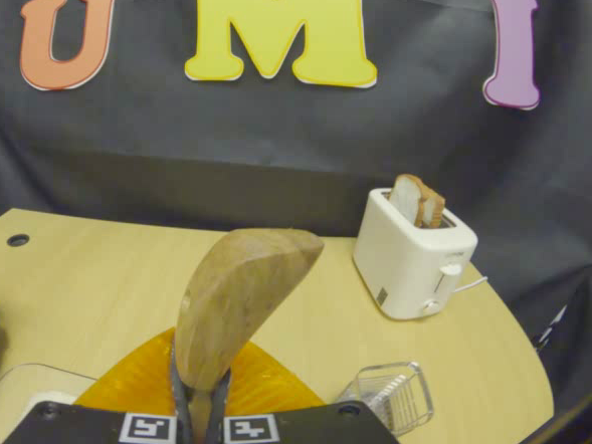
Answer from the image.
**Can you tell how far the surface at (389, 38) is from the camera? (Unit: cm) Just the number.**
49.9

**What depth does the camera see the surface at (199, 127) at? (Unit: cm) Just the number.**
60.3

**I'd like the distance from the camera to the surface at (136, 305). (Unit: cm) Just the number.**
44.7

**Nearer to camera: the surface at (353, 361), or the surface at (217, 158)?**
surface at (353, 361)

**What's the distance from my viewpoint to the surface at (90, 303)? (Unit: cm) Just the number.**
42.6

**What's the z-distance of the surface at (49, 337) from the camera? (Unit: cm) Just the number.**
33.8

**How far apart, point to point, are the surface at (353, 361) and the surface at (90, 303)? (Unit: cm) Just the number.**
40.3

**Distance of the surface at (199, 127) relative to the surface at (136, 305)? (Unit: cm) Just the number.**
39.8

